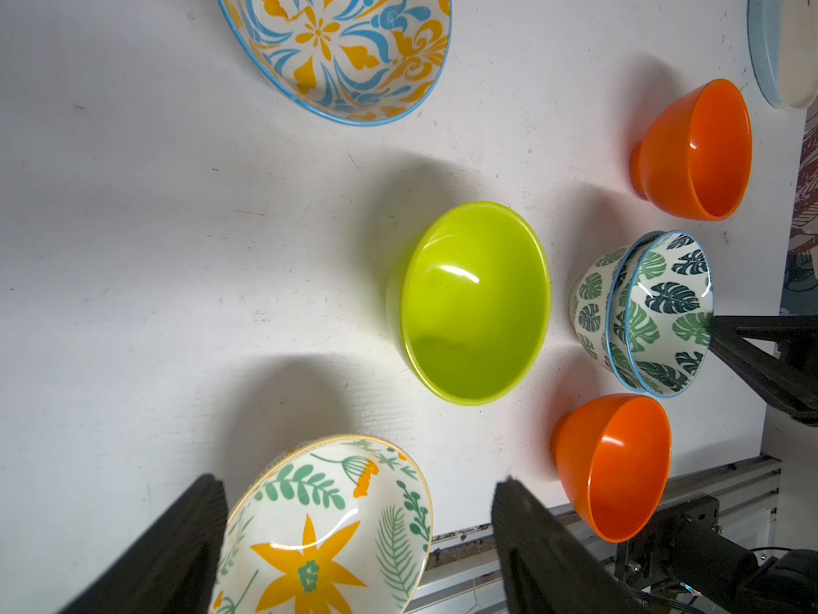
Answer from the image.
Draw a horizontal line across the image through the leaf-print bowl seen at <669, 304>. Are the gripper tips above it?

No.

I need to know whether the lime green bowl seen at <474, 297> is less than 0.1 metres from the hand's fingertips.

no

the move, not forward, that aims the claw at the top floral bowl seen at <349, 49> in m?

About 0.008 metres to the left and 0.116 metres up.

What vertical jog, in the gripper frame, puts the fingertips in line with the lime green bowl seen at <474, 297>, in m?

The TCP, moving up or down in gripper coordinates to center on the lime green bowl seen at <474, 297>, needs to go 0.026 metres down.

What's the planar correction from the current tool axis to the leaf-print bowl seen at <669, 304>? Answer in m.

The sideways and vertical offset from the gripper's axis to the leaf-print bowl seen at <669, 304> is 0.269 metres to the right and 0.058 metres down.

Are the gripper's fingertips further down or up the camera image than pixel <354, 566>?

The gripper's fingertips are further up in the camera image.

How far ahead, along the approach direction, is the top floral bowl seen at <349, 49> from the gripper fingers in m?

0.191 metres ahead.

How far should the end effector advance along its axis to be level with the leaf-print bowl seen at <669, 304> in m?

About 0.208 metres along the axis.

